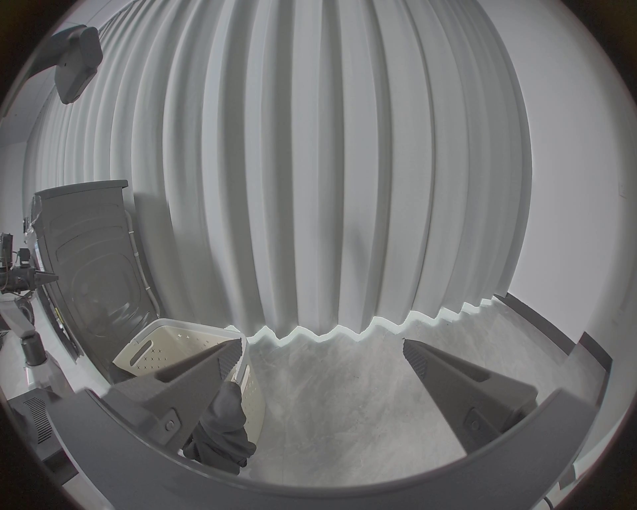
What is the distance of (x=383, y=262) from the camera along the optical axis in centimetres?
80.7

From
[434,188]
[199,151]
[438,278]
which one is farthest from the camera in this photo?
[438,278]

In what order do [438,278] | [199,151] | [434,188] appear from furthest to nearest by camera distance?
1. [438,278]
2. [434,188]
3. [199,151]

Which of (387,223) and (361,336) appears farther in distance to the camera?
(361,336)

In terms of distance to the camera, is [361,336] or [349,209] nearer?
[349,209]

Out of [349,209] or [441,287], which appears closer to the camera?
[349,209]

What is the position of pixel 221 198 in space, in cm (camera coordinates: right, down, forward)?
(-36.9, -21.6, 58.7)

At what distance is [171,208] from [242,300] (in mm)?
512

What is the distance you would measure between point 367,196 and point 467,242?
25.59 inches

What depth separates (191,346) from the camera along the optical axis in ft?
1.52

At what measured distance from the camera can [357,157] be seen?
0.61m

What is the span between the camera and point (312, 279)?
2.463 feet

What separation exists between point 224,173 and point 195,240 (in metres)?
0.33

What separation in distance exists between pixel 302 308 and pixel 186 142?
0.93m

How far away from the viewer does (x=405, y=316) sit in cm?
86.6

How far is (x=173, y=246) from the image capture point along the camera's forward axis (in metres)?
0.70

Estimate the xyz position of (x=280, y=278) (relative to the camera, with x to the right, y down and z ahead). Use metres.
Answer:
(-0.164, 0.103, 0.731)

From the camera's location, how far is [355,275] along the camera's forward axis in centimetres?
76.4

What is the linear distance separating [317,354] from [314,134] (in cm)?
93.5

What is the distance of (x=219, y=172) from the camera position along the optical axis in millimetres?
554

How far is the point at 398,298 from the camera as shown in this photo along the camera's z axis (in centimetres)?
83.5

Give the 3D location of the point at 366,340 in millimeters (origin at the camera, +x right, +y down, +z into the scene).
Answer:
(245, 442, 824)

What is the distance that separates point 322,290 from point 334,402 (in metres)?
0.46
